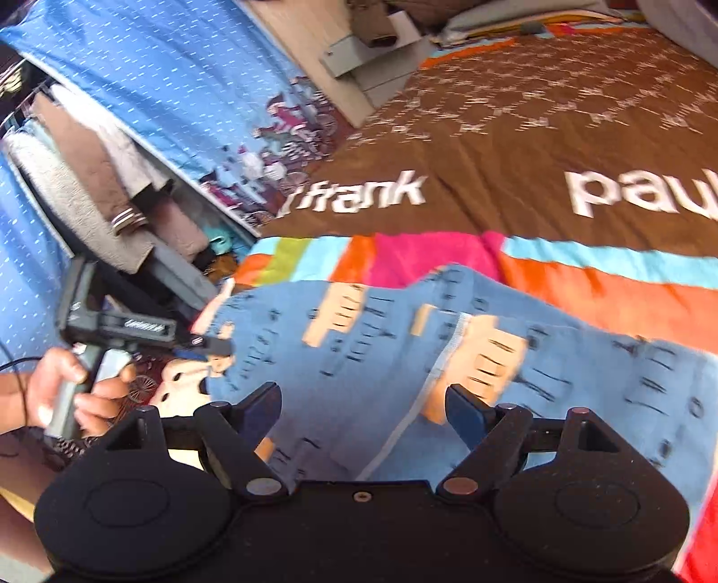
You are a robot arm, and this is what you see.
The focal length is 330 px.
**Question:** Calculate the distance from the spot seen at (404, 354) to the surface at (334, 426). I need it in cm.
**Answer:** 7.1

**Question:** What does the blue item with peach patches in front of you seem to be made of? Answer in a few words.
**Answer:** Soft fabric

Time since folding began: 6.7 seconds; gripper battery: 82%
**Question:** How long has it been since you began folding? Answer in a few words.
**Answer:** 6.7 seconds

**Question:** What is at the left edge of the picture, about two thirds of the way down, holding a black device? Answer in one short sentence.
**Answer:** It is a person's hand.

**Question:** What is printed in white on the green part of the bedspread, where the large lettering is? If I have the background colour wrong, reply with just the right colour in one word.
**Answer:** Brown

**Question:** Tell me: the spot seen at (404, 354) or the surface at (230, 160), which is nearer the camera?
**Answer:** spot seen at (404, 354)

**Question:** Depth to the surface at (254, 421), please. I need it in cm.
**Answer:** 10.3

